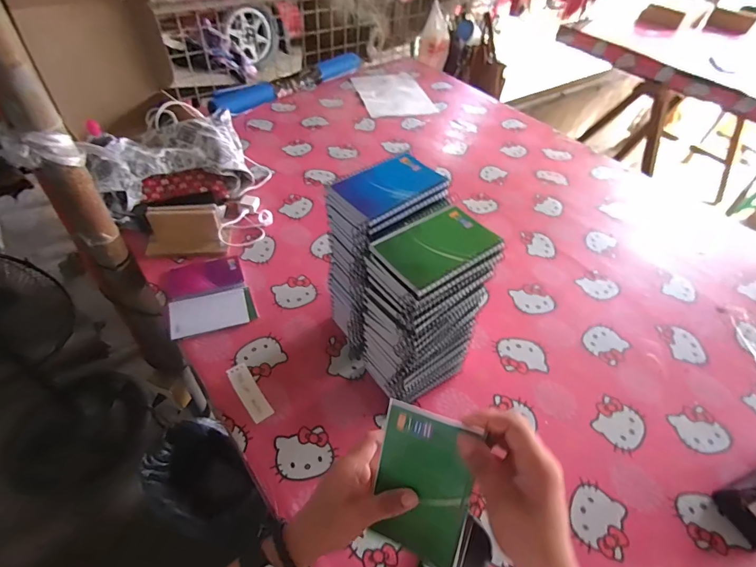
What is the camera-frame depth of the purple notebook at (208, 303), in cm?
71.8
